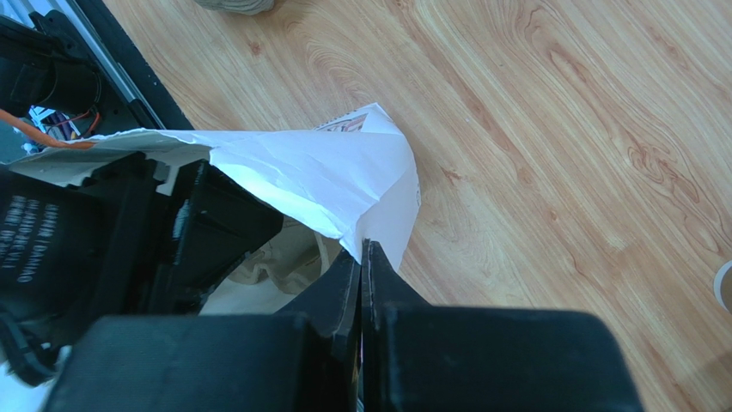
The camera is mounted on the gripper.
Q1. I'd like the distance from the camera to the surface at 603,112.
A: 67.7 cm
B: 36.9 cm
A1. B

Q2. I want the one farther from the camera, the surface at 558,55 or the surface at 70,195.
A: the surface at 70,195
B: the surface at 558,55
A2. B

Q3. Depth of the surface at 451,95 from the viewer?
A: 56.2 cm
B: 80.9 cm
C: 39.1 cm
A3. C

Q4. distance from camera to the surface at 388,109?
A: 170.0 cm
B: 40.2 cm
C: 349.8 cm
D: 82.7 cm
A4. B

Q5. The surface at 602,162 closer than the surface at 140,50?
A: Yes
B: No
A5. A

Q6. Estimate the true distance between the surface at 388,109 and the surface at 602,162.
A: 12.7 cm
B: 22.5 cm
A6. B

